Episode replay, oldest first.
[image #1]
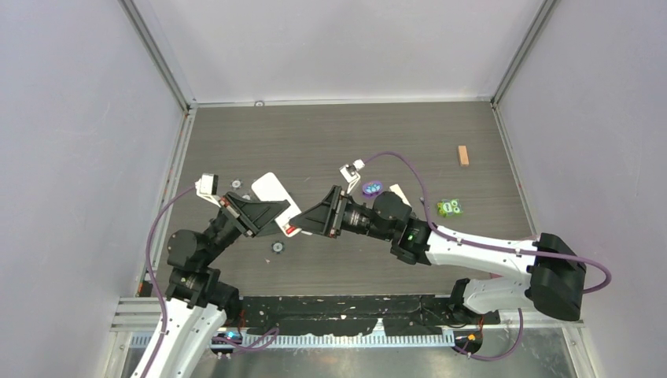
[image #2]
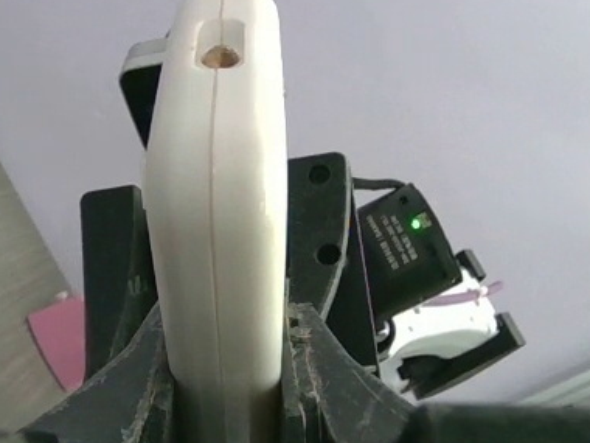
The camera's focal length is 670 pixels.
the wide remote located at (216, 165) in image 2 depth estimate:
8cm
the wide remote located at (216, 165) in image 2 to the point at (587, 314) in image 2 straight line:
90cm
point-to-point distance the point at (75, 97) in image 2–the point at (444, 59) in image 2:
47cm
